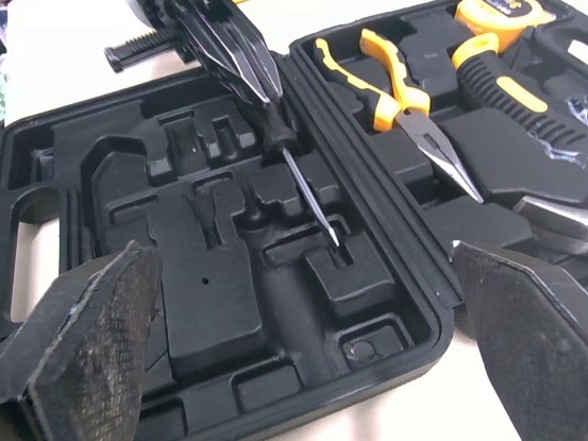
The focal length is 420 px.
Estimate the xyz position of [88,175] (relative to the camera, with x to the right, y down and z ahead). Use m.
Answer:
(-0.122, -0.027, 0.244)

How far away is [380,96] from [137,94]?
15.6 cm

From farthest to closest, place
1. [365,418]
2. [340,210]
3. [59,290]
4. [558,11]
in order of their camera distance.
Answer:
1. [558,11]
2. [340,210]
3. [365,418]
4. [59,290]

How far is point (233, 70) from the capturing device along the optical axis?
21.9 centimetres

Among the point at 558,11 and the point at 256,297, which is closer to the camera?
the point at 256,297

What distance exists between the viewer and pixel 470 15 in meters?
0.278

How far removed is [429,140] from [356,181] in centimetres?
4.9

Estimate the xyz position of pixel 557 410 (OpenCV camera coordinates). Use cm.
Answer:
(4.1, 2.9, 6.6)

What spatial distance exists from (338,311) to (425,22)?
220 mm

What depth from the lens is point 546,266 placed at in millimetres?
74

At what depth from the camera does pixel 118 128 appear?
25.7cm

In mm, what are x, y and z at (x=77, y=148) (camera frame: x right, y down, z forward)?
(-132, -44, 249)

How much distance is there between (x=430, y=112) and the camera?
0.249 metres

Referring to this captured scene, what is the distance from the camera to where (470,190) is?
19.7cm

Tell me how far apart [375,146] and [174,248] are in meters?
0.111

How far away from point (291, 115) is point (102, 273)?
188 mm

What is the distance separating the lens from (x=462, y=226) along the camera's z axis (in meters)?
0.183

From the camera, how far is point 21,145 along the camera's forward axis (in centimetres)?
25.8

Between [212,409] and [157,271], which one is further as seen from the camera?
[212,409]

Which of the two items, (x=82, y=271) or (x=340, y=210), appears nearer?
(x=82, y=271)

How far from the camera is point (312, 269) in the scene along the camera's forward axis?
0.181m

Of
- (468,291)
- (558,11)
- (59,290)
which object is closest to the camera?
(59,290)

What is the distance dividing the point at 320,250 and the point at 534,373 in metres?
0.121
